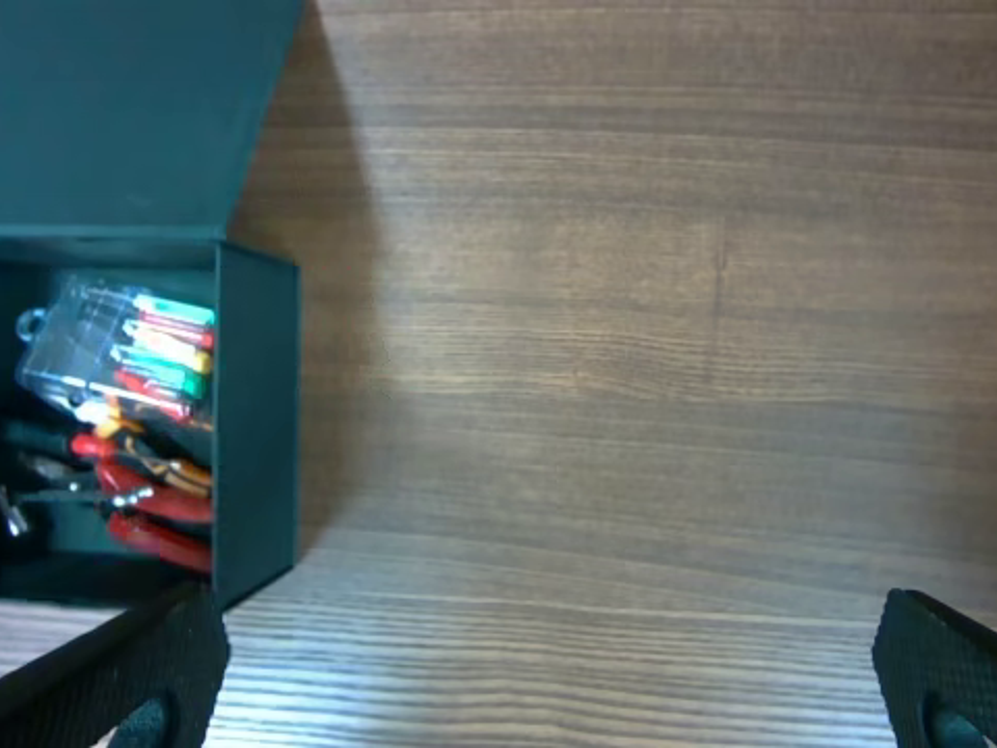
- my fingertips and the lid at <82, 131>: how far apart in millimetres? Return JSON.
- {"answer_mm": 385}
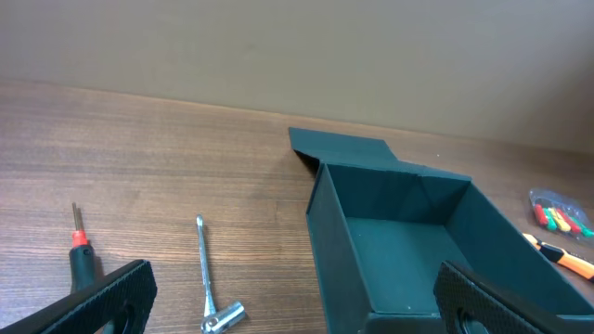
- my fingertips and the small socket wrench: how far apart in millimetres? Return JSON.
- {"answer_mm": 176}
